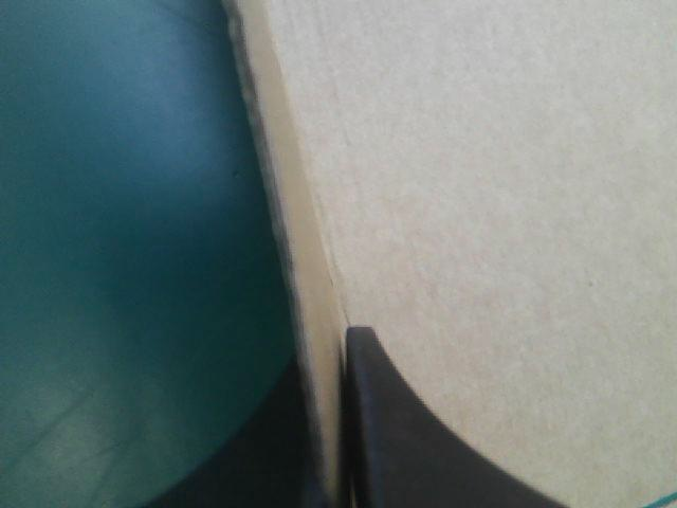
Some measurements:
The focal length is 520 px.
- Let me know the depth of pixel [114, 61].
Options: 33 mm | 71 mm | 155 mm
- 155 mm
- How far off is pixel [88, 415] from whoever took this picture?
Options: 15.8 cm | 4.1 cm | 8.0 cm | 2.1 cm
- 15.8 cm
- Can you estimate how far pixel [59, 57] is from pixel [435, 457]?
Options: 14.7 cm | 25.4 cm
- 14.7 cm
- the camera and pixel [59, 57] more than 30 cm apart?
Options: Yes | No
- No
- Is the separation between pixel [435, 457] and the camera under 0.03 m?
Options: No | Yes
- No
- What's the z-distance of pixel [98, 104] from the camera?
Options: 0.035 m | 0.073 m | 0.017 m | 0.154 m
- 0.154 m
